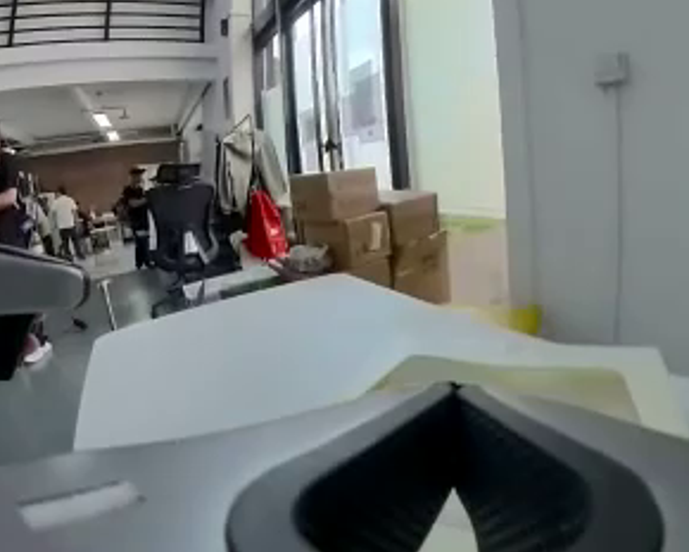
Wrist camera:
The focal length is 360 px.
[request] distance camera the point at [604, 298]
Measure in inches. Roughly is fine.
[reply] About 33 in from the camera.
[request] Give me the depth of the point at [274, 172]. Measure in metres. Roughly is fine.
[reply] 3.35 m or so.
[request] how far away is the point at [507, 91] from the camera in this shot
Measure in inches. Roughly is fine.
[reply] About 36 in.
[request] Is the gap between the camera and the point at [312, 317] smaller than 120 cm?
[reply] yes
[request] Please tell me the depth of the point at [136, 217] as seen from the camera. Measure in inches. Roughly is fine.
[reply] I'd estimate 200 in.
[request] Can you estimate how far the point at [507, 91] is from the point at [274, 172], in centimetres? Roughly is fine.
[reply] 272 cm
